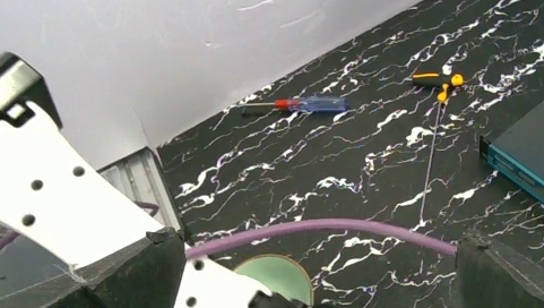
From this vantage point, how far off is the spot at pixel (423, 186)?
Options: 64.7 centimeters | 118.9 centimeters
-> 64.7 centimeters
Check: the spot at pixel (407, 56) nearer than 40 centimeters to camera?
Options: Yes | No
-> No
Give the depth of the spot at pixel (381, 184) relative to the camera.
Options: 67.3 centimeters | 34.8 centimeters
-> 67.3 centimeters
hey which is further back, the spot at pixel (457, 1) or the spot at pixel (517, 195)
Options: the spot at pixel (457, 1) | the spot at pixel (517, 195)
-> the spot at pixel (457, 1)
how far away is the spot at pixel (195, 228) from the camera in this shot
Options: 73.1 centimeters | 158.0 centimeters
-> 73.1 centimeters
